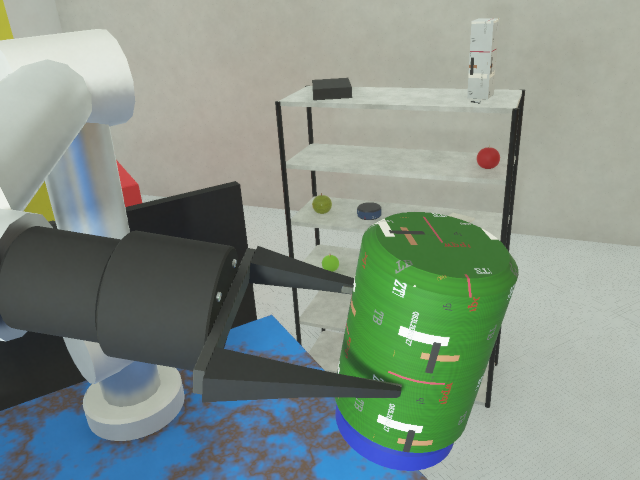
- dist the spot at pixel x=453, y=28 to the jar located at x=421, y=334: 2.932 m
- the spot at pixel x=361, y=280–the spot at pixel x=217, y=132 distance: 3.555 m
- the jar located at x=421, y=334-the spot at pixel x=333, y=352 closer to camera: the jar located at x=421, y=334
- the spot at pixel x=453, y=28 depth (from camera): 2.893 m
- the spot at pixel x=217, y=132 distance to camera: 3.692 m
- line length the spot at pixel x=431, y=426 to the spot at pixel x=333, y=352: 2.063 m
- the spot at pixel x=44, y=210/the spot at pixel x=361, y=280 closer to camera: the spot at pixel x=361, y=280
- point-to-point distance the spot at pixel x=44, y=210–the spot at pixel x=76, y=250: 1.849 m
